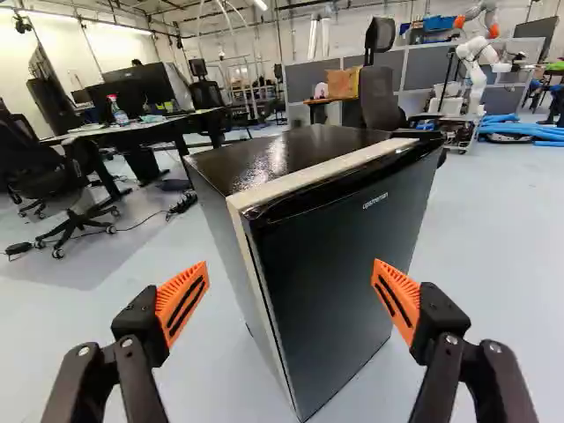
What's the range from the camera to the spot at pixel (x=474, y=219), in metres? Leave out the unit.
1.45
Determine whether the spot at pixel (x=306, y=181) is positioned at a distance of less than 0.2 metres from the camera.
no
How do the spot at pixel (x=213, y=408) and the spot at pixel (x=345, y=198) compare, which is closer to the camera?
spot at pixel (x=345, y=198)
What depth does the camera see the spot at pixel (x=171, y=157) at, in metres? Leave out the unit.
3.77
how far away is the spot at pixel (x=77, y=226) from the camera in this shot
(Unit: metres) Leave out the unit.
1.69
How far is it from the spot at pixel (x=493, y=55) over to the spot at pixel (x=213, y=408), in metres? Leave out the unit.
3.63
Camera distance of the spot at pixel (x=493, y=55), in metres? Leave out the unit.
2.09
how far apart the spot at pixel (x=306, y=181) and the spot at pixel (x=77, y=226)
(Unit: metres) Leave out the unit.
2.24
